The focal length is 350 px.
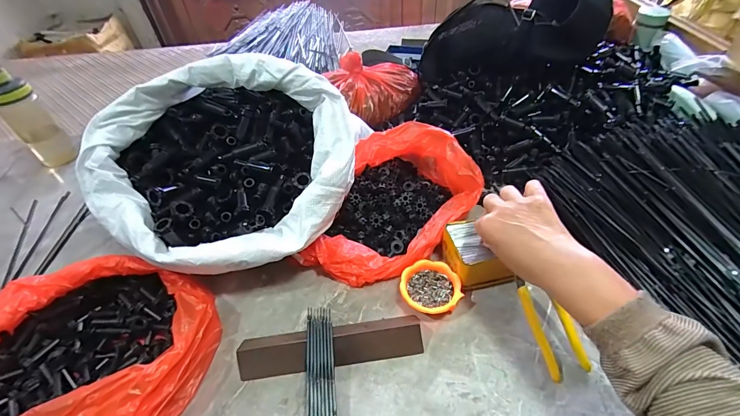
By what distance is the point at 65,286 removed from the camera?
47.1 cm

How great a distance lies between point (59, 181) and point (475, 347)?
87.0 cm

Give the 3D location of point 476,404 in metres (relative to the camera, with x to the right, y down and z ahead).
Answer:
(0.115, 0.213, 0.384)

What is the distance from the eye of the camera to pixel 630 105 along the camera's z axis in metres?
0.652

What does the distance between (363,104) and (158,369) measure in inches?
22.26

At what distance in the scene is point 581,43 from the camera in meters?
0.636

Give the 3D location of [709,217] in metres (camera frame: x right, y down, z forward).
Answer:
(0.431, 0.012, 0.450)

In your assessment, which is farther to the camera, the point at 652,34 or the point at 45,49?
the point at 45,49

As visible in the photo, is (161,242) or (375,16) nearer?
(161,242)

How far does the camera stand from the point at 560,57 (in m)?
0.639

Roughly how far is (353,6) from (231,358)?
7.004ft

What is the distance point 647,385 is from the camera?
265 millimetres

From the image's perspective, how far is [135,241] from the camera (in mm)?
430

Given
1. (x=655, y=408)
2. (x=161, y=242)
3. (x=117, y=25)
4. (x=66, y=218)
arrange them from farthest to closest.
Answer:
1. (x=117, y=25)
2. (x=66, y=218)
3. (x=161, y=242)
4. (x=655, y=408)

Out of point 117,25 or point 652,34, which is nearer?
point 652,34

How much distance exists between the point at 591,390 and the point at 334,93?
480 mm

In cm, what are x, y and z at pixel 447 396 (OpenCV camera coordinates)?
(8.6, 20.8, 39.1)

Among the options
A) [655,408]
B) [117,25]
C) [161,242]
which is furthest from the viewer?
[117,25]

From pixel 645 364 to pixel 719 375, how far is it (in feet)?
0.134

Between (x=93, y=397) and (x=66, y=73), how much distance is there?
1150mm

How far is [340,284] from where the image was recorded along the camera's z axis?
0.500 m

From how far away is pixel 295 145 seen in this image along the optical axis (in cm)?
54.1

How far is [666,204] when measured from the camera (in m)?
0.474
